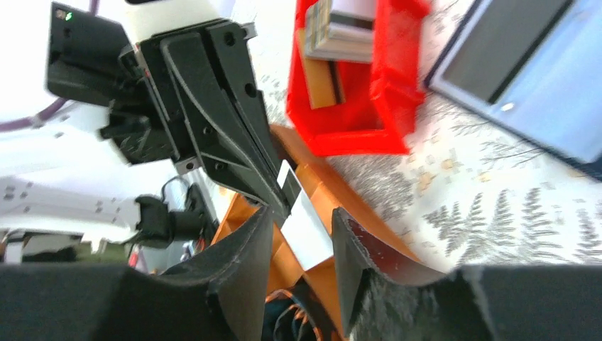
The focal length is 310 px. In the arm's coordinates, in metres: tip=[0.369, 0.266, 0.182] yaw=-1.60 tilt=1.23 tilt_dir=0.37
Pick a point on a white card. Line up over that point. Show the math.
White card: pixel (307, 227)
Going straight down, the gripper lands at: (456, 218)
Error right in the image: about -0.019 m
Error up in the image: about -0.008 m
Image right, in the arm's axes = (cos(yaw), sin(yaw)) = (cos(-1.60), sin(-1.60)) = (-0.029, -1.000)
Image up, in the arm's axes = (-sin(yaw), cos(yaw)) = (1.000, -0.029)
Move = error right * image right + error up * image up = -0.019 * (-0.029, -1.000) + (-0.008) * (1.000, -0.029) = (-0.007, 0.019) m
Goal = tip + move = (0.369, 0.266) + (-0.007, 0.019) = (0.362, 0.285) m
Length of the move = sqrt((-0.007)^2 + 0.019^2) = 0.02025 m
Already lined up (within 0.02 m)? 0.02025 >= 0.02, so no
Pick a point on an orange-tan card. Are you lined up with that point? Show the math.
Orange-tan card: pixel (319, 82)
Going straight down, the gripper lands at: (456, 218)
Error right in the image: about -0.114 m
Error up in the image: about 0.153 m
Image right, in the arm's axes = (cos(yaw), sin(yaw)) = (cos(-1.60), sin(-1.60)) = (-0.029, -1.000)
Image up, in the arm's axes = (-sin(yaw), cos(yaw)) = (1.000, -0.029)
Move = error right * image right + error up * image up = -0.114 * (-0.029, -1.000) + 0.153 * (1.000, -0.029) = (0.156, 0.110) m
Goal = tip + move = (0.369, 0.266) + (0.156, 0.110) = (0.525, 0.376) m
Length of the move = sqrt(0.156^2 + 0.110^2) = 0.191 m
Lined up (within 0.02 m)? 0.191 >= 0.02, so no
